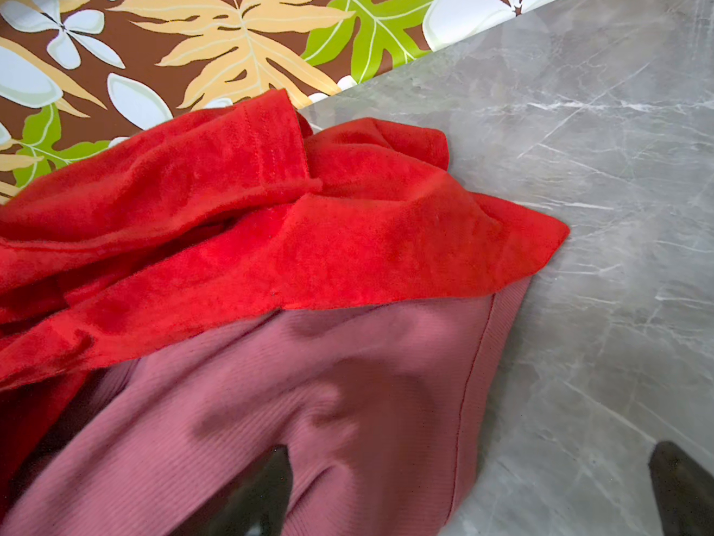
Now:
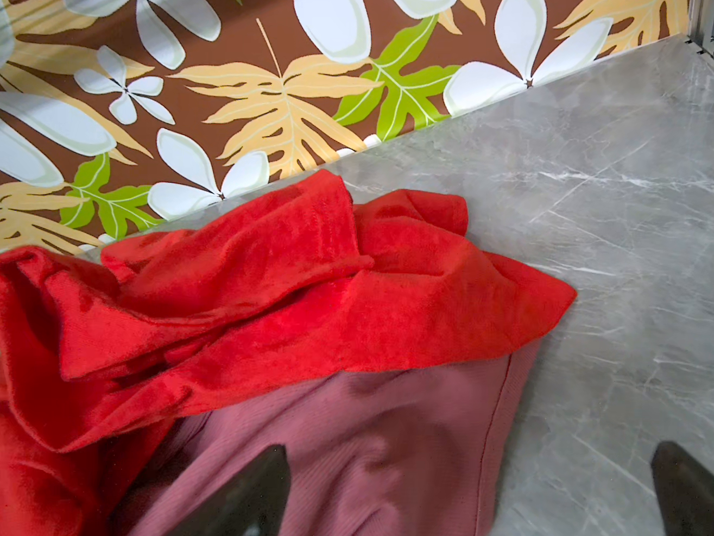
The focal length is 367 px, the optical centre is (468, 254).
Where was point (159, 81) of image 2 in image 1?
[100, 15]
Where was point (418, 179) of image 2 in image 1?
[396, 119]
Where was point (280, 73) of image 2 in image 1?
[236, 3]
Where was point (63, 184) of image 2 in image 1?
[11, 141]
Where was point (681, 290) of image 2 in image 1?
[687, 220]
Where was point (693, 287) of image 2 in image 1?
[700, 216]
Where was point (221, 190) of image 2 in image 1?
hidden
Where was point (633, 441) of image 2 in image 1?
[632, 385]
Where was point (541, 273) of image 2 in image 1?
[530, 211]
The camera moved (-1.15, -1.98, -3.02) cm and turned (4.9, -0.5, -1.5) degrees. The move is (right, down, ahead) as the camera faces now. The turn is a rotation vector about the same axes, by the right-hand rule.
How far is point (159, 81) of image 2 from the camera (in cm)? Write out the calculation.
Match in image 1: (100, 15)
Lens distortion: small, but non-square pixels can throw off triangulation
Estimated depth ≈ 46.0 cm
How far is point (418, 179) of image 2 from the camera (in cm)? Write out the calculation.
Match in image 1: (396, 119)
Lens distortion: small, but non-square pixels can throw off triangulation
Estimated depth ≈ 42.7 cm
